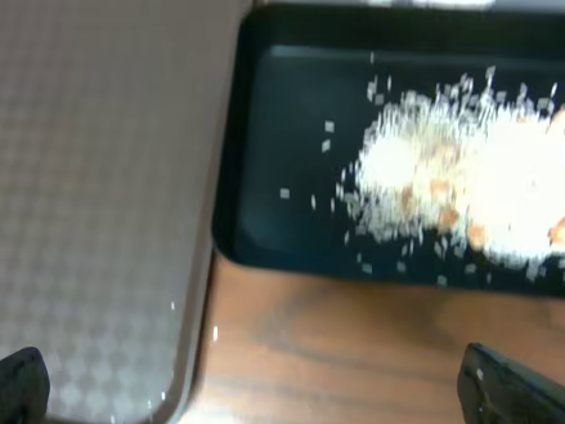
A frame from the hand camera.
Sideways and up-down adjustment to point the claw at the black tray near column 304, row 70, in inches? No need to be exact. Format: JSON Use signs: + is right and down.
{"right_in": 2, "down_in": -2}
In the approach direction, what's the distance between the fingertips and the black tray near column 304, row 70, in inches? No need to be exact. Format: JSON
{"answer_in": 10}
